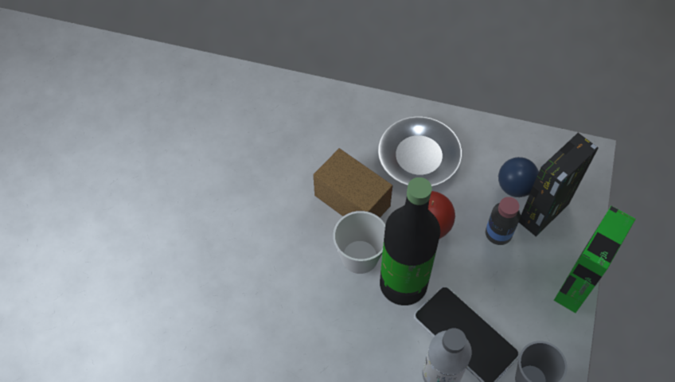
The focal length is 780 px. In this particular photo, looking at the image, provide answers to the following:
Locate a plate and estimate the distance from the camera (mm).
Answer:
[419, 150], 1339 mm

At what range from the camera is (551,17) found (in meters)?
2.594

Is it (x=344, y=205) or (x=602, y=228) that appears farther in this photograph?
(x=344, y=205)

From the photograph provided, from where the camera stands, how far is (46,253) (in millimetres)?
1253

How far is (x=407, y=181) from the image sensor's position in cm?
129.6

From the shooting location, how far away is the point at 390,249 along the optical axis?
1063mm

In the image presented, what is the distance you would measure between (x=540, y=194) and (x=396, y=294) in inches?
10.37

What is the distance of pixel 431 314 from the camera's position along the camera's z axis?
118.7cm

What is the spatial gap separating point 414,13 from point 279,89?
131.6cm

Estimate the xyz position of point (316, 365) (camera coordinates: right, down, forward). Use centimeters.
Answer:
(-3.1, 26.0, 115.8)

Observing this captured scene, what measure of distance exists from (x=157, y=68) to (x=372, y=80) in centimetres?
113.1

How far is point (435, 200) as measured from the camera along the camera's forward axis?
1212mm

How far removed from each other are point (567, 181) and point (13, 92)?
979mm

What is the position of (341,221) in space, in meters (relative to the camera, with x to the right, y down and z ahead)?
(0.007, 0.047, 1.195)

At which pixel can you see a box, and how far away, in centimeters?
(595,259), 105.6 centimeters

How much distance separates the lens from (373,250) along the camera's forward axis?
1247mm

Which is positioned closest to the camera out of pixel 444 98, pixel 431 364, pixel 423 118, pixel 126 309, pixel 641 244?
pixel 431 364

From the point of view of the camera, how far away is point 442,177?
51.22 inches

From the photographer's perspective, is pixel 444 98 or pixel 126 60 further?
pixel 444 98
